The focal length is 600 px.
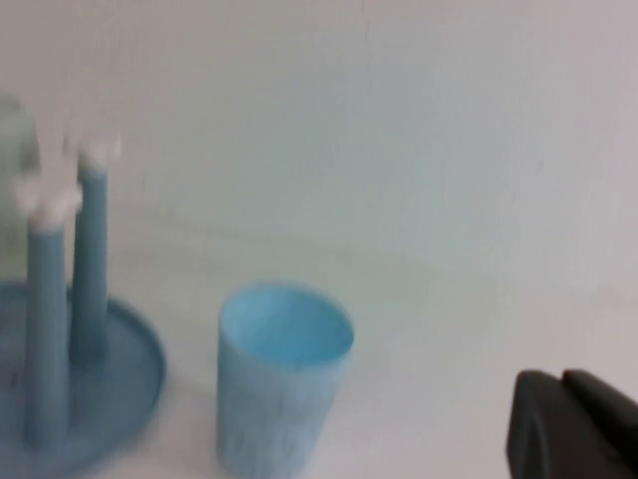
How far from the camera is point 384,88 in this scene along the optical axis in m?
0.56

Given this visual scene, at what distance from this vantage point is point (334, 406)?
42.8 cm

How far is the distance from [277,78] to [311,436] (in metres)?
0.34

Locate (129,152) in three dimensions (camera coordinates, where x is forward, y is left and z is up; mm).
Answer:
(594, 184, 98)

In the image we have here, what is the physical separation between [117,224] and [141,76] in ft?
0.47

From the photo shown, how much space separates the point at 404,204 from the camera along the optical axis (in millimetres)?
616

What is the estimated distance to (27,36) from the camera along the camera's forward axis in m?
0.54

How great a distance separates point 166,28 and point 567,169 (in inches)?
15.72

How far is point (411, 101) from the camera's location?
0.57m

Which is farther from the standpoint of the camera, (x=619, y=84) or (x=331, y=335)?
(x=619, y=84)

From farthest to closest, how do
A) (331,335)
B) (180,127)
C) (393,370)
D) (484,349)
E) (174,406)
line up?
(180,127), (484,349), (393,370), (174,406), (331,335)

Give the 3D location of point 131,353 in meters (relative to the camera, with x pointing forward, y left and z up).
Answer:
(0.429, 0.131, -0.071)

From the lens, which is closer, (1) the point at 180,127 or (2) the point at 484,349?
(2) the point at 484,349

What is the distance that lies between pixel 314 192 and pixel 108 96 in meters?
0.21

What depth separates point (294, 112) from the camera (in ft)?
1.88

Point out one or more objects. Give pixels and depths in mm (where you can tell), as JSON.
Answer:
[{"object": "mint cup", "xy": [12, 140]}, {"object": "stand", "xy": [131, 370], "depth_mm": 415}]

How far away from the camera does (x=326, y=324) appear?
0.37 metres

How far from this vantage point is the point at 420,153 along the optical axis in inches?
23.26
